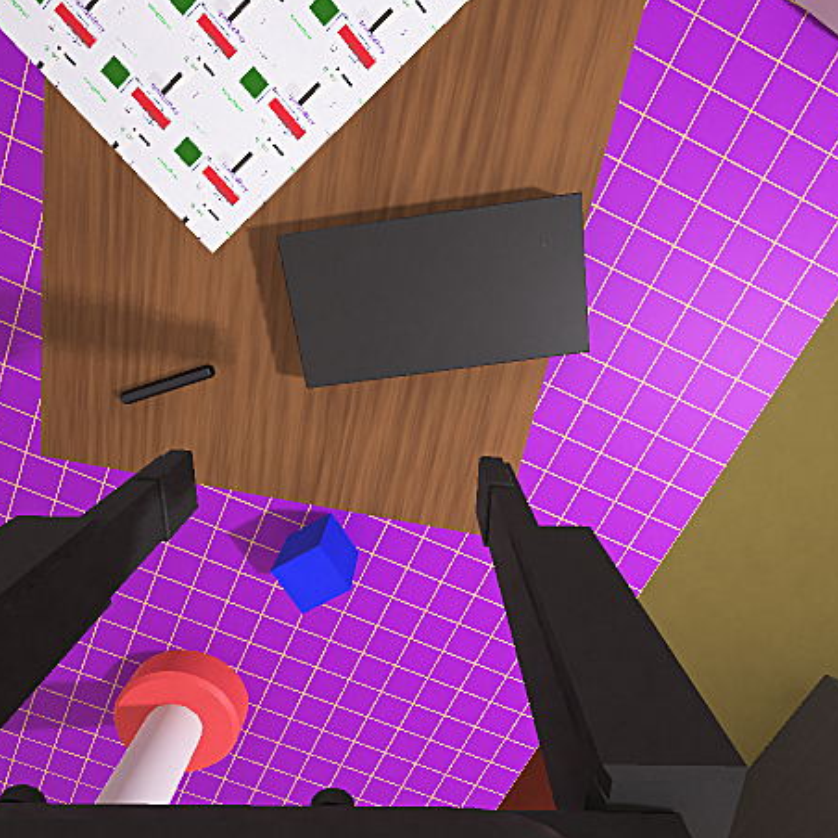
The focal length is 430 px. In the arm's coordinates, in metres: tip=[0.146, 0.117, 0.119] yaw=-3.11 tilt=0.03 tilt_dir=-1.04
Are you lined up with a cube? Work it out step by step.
Cube: at (316, 564)
Spot straight below the gripper: (375, 384)
Gap right in the picture ≈ -0.031 m
Gap up in the picture ≈ -0.104 m
Picture right, in the arm's axes = (cos(yaw), sin(yaw)) = (cos(-3.11), sin(-3.11)) = (-1.000, -0.032)
Picture up, in the arm's axes = (-sin(yaw), cos(yaw)) = (0.032, -1.000)
Move = gap right · picture right + gap up · picture up = -0.031 · (-1.000, -0.032) + (-0.104) · (0.032, -1.000) = (0.028, 0.105) m
Target = tip + move = (0.146, 0.117) + (0.028, 0.105) = (0.174, 0.222) m
Length of the move = √(0.028² + 0.105²) = 0.109 m
Lined up (within 0.02 m)? 0.109 ≥ 0.02, so no
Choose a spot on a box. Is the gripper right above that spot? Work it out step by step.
Box: at (438, 290)
Spot straight below the gripper: (375, 384)
Gap right in the picture ≈ 0.037 m
Gap up in the picture ≈ 0.061 m
Picture right, in the arm's axes = (cos(yaw), sin(yaw)) = (cos(-3.11), sin(-3.11)) = (-1.000, -0.032)
Picture up, in the arm's axes = (-sin(yaw), cos(yaw)) = (0.032, -1.000)
Move = gap right · picture right + gap up · picture up = 0.037 · (-1.000, -0.032) + 0.061 · (0.032, -1.000) = (-0.035, -0.062) m
Target = tip + move = (0.146, 0.117) + (-0.035, -0.062) = (0.111, 0.055) m
Length of the move = √((-0.035)² + (-0.062)²) = 0.071 m
Lined up (within 0.02 m)? 0.071 ≥ 0.02, so no
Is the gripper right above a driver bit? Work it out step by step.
Driver bit: at (167, 384)
Spot straight below the gripper: (375, 384)
Gap right in the picture ≈ -0.127 m
Gap up in the picture ≈ -0.002 m
Picture right, in the arm's axes = (cos(yaw), sin(yaw)) = (cos(-3.11), sin(-3.11)) = (-1.000, -0.032)
Picture up, in the arm's axes = (-sin(yaw), cos(yaw)) = (0.032, -1.000)
Move = gap right · picture right + gap up · picture up = -0.127 · (-1.000, -0.032) + (-0.002) · (0.032, -1.000) = (0.127, 0.006) m
Target = tip + move = (0.146, 0.117) + (0.127, 0.006) = (0.273, 0.123) m
Length of the move = √(0.127² + 0.006²) = 0.127 m
Lined up (within 0.02 m)? 0.127 ≥ 0.02, so no
